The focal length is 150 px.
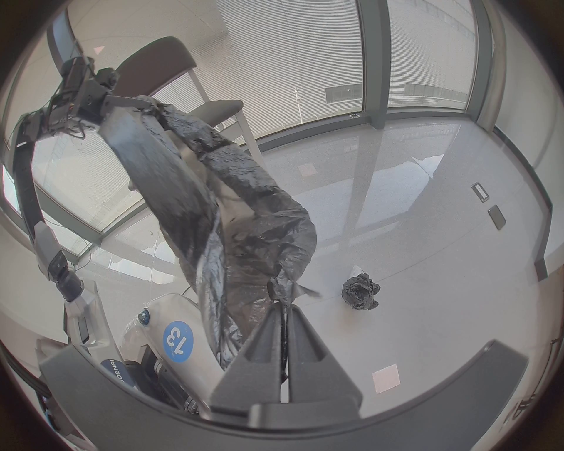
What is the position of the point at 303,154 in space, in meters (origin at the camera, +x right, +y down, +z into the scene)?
(0.123, -0.406, 0.819)

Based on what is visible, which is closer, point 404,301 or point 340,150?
point 404,301

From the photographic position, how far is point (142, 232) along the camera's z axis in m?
0.870

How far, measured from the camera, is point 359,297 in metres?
0.310

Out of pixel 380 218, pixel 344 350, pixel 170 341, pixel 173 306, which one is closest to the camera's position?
pixel 170 341

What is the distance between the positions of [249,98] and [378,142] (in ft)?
2.567

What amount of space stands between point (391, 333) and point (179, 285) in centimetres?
86.1

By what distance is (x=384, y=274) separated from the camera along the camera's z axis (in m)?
0.436

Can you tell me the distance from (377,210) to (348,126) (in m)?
0.660

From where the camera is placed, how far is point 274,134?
891 mm

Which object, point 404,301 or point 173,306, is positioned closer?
point 173,306

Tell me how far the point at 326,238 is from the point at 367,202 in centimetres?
23.7

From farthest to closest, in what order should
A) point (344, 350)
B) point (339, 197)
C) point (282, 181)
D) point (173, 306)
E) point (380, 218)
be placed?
point (282, 181), point (339, 197), point (380, 218), point (344, 350), point (173, 306)

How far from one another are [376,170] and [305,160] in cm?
36.9

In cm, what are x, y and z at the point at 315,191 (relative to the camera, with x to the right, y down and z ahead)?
(14.8, -15.5, 67.4)

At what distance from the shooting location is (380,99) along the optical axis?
62.6cm

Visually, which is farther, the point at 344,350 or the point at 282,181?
the point at 282,181

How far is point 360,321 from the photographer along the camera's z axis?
15.41 inches

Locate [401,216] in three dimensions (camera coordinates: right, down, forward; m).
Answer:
(0.476, -0.037, 0.510)

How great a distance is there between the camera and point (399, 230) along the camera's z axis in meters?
0.488

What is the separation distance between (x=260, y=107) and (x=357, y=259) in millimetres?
930

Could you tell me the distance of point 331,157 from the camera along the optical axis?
758 mm

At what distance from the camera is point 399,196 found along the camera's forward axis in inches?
21.70
